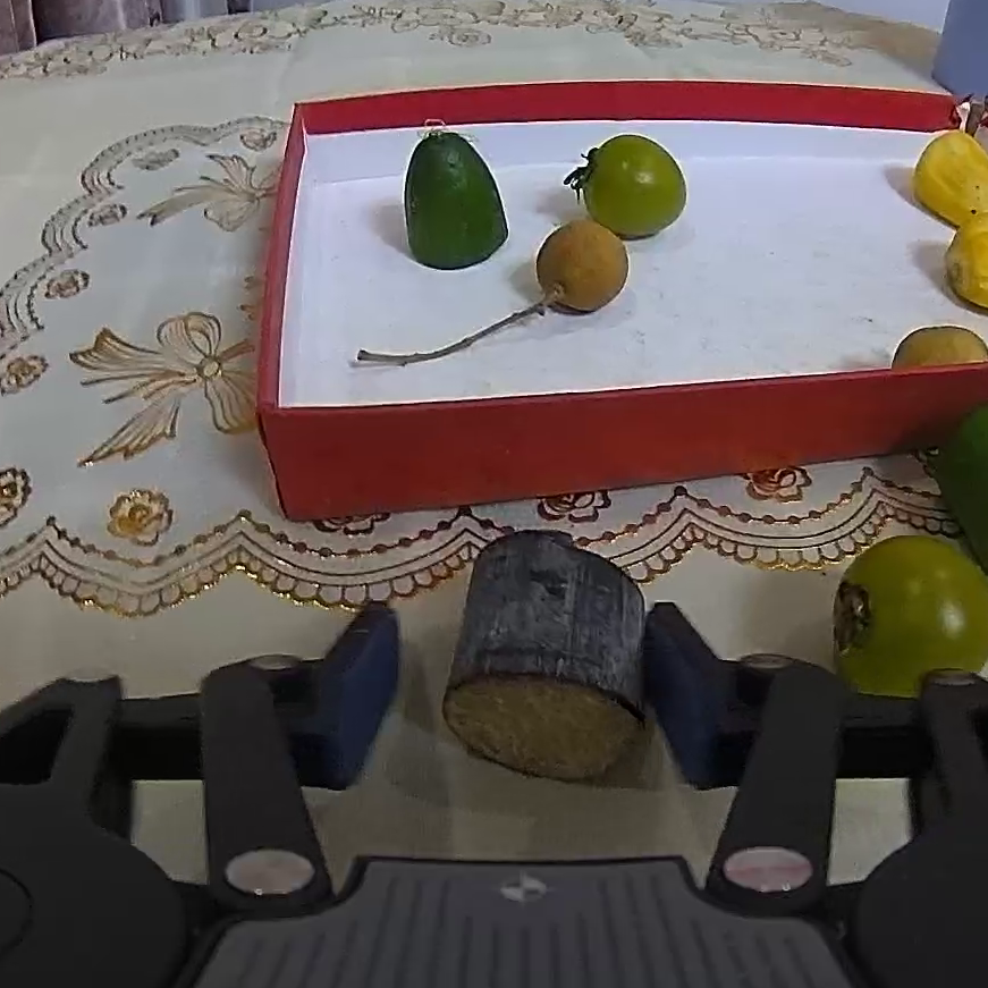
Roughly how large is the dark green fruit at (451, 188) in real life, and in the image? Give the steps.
Real size ≈ 4.5 cm
Edge pixels: (444, 129), (461, 267)
Size in the image = √((461 − 444)² + (267 − 129)²) = 139 px
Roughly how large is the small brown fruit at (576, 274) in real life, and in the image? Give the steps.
Real size ≈ 2.7 cm
Edge pixels: (557, 304), (607, 229)
Size in the image = √((607 − 557)² + (304 − 229)²) = 90 px
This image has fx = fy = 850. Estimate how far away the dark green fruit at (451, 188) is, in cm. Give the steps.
Distance from the camera = focal length × real size ÷ size in the image = 850 × 4.5 ÷ 139 = 27.5 cm
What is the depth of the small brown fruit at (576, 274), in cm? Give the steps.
Distance from the camera = focal length × real size ÷ size in the image = 850 × 2.7 ÷ 90 = 25.5 cm
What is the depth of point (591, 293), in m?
0.24
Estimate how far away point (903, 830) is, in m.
0.14
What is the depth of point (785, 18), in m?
0.57
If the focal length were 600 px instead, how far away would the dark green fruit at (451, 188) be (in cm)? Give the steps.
Distance from the camera = focal length × real size ÷ size in the image = 600 × 4.5 ÷ 139 = 19.4 cm
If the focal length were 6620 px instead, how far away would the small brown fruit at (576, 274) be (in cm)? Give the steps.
Distance from the camera = focal length × real size ÷ size in the image = 6620 × 2.7 ÷ 90 = 198.6 cm
